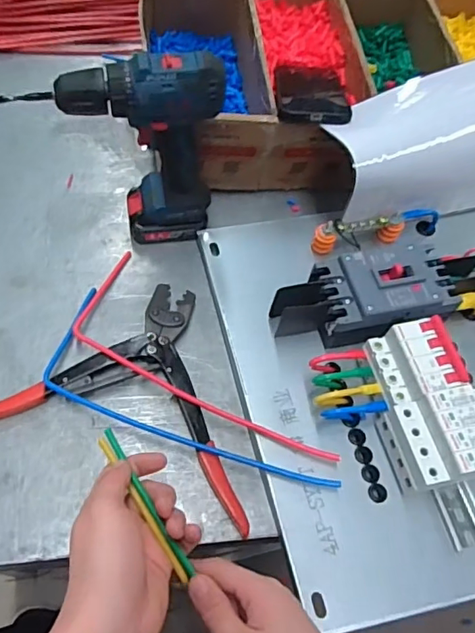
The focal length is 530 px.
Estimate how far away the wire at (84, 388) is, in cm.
51.2
